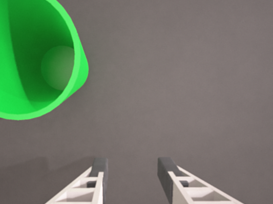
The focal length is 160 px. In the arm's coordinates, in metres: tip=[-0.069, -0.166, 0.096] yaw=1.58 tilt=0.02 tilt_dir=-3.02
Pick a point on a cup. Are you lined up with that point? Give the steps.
Cup: at (18, 52)
Spot straight below the gripper: (127, 138)
Gap right in the picture: about -0.089 m
Gap up in the picture: about 0.085 m
Picture right, in the arm's axes = (cos(yaw), sin(yaw)) = (cos(1.58), sin(1.58)) = (-0.009, 1.000)
Picture up, in the arm's axes = (-sin(yaw), cos(yaw)) = (-1.000, -0.009)
Move = gap right * picture right + gap up * picture up = -0.089 * (-0.009, 1.000) + 0.085 * (-1.000, -0.009) = (-0.084, -0.090) m
New position = tip + move = (-0.069, -0.166) + (-0.084, -0.090) = (-0.153, -0.256) m
Distance to move = sqrt((-0.084)^2 + (-0.090)^2) = 0.123 m
Lined up (within 0.02 m)? 0.123 >= 0.02, so no
